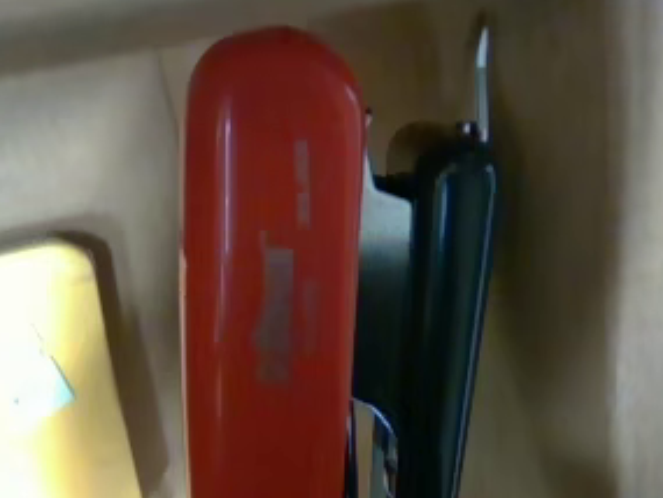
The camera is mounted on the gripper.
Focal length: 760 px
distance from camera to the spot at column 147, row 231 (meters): 0.149
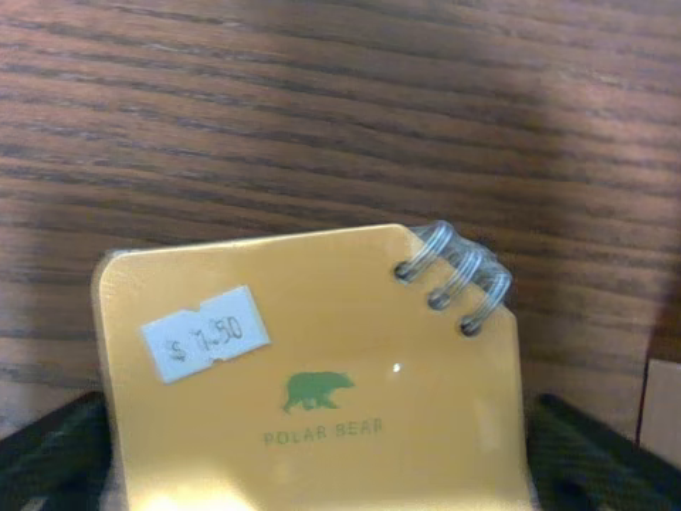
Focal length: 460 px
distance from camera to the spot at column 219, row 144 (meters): 0.098
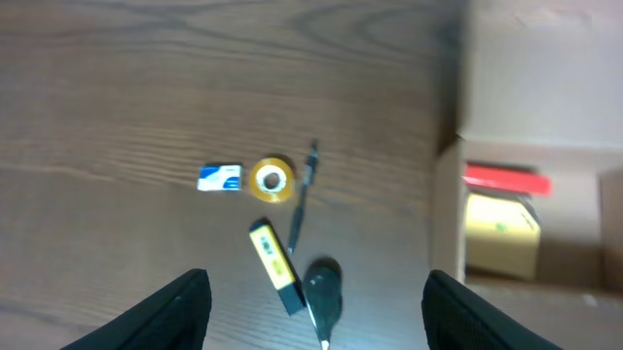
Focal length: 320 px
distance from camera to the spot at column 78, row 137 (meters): 0.453
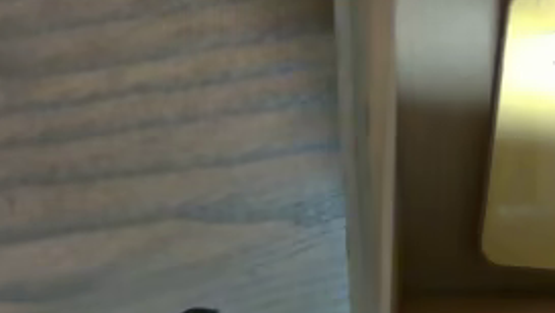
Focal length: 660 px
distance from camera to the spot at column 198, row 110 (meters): 0.205
